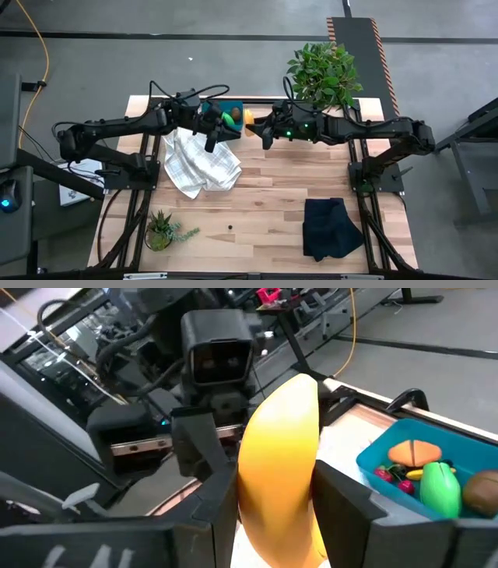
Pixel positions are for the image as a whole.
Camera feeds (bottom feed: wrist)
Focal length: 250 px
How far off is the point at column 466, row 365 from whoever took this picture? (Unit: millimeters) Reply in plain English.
The distance between the lens and the point at column 466, row 365 is 1681 mm.
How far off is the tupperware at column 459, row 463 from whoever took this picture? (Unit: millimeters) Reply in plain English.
The distance between the lens and the tupperware at column 459, row 463 is 392 mm.
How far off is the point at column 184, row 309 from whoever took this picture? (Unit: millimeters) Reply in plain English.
The distance between the lens and the point at column 184, row 309 is 207 mm.
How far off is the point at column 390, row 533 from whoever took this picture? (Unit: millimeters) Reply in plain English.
The distance between the lens and the point at column 390, row 533 is 53 mm.
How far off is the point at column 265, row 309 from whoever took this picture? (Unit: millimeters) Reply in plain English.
The distance between the lens and the point at column 265, row 309 is 2471 mm.
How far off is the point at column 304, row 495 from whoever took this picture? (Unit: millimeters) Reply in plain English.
The distance between the lens and the point at column 304, row 495 is 91 mm.
